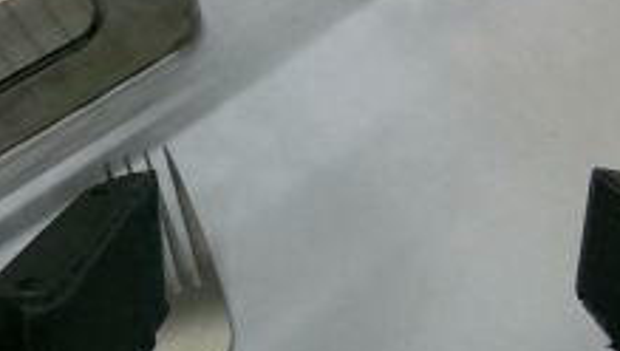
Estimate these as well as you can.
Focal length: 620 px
The camera sees the fork @ x=199, y=341 at a depth of 0.17 m.
From where the picture was taken, the spot at pixel x=341, y=267 is about 0.18 m away.
Going straight from the fork @ x=199, y=341 to the spot at pixel x=239, y=86 covers 0.08 m.
The direct distance between the spot at pixel x=157, y=55 and the spot at pixel x=321, y=227 works out to 0.08 m.
The z-distance from the camera to the spot at pixel x=321, y=227 is 0.19 m.
The Euclidean distance from the spot at pixel x=615, y=77 to the spot at pixel x=482, y=250 measures 0.08 m.
The distance from the camera to the spot at pixel x=375, y=145 comes out to 0.20 m.
